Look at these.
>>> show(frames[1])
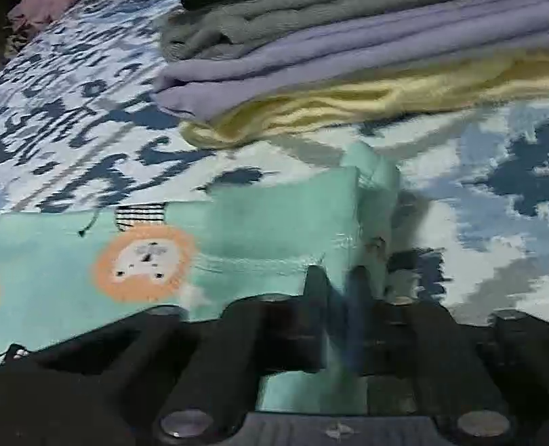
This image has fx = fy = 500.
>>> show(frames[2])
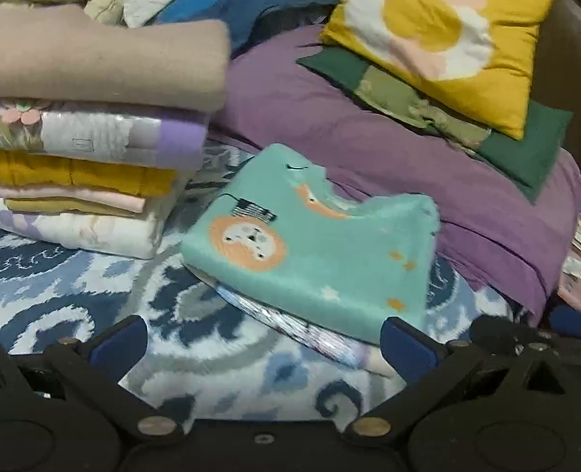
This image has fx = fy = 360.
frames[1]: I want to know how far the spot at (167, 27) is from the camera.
32.5 centimetres

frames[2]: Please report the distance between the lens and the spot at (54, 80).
19.2 centimetres

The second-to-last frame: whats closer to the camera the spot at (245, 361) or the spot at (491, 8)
the spot at (245, 361)

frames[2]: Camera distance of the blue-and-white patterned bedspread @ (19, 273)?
28.1 centimetres

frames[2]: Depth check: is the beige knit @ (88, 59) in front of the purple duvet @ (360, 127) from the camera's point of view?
yep

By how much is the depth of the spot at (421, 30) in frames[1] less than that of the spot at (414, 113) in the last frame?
26.8 centimetres

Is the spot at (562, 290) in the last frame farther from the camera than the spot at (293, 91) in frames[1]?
yep

